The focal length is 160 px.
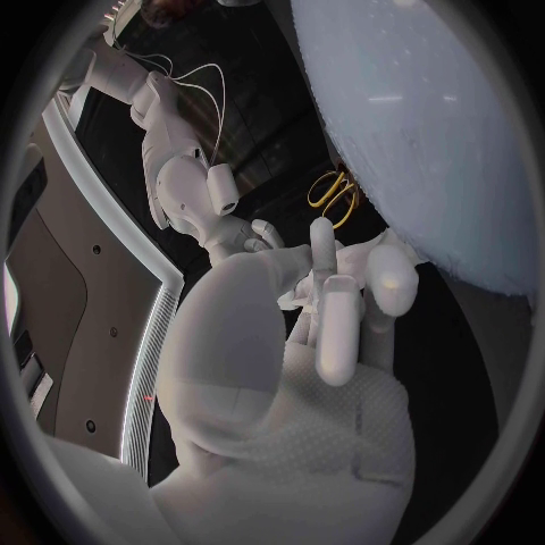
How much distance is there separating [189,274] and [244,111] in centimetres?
131.2

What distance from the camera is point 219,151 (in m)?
0.85

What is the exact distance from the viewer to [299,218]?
0.81 metres

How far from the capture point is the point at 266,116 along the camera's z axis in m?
0.75

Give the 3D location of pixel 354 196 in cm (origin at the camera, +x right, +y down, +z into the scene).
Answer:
(14.1, -10.7, 23.8)

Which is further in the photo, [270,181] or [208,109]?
[270,181]

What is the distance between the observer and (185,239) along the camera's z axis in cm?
125.9

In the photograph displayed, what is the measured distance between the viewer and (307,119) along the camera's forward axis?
2.494 feet

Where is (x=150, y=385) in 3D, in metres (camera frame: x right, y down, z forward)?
(-0.948, 0.691, 0.838)

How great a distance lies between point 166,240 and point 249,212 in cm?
85.6

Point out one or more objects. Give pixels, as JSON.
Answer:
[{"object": "yellow-handled scissors", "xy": [333, 196]}, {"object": "pale blue balloon", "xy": [432, 136]}, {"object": "folded white sheet face mask", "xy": [300, 293]}]

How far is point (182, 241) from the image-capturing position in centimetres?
127.6

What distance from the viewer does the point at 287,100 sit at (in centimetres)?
69.2

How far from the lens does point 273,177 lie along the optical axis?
99.4 cm

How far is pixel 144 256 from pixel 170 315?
0.51 m

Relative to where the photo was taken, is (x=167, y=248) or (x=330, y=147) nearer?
(x=330, y=147)

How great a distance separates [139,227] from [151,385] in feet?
3.69

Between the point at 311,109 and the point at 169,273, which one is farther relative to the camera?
the point at 169,273
